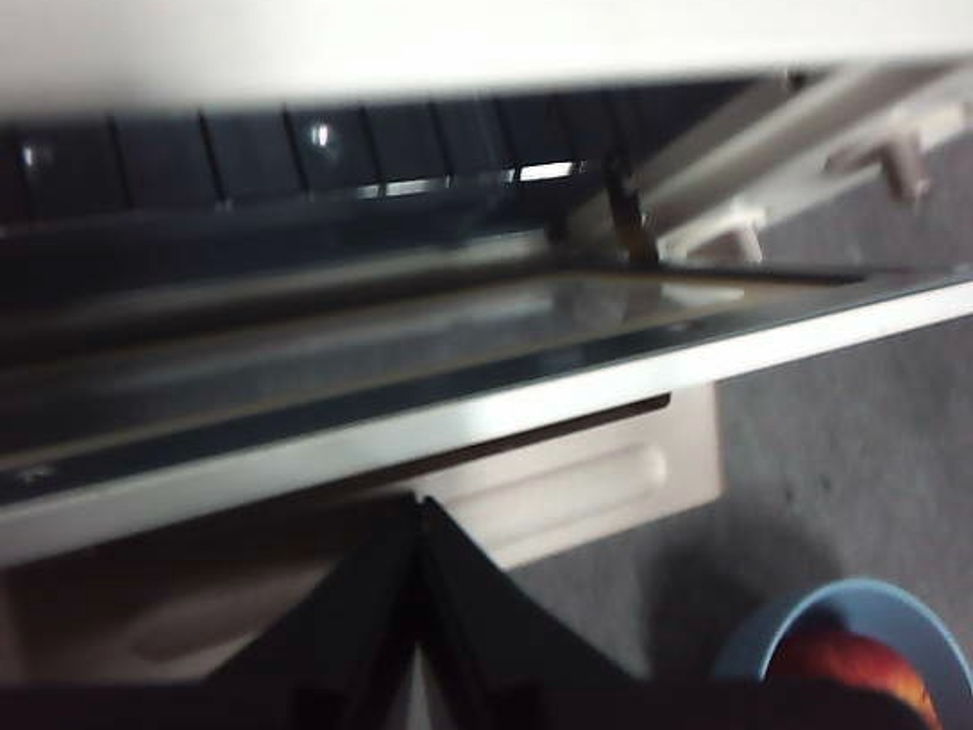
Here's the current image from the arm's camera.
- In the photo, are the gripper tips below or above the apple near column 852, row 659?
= above
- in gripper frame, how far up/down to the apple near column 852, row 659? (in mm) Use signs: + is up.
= -143
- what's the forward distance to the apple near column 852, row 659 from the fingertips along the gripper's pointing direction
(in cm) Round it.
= 15
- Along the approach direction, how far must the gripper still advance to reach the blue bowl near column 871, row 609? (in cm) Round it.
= 16
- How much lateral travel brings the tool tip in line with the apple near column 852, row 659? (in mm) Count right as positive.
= 165
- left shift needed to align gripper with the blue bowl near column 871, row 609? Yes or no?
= no
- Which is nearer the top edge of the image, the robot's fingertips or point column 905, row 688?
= the robot's fingertips
